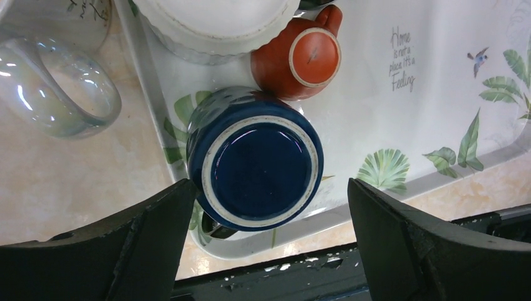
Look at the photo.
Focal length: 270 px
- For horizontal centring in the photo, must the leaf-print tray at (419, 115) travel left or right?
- left
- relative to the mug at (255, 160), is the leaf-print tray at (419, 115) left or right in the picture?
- right
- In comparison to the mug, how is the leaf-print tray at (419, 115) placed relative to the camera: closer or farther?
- farther
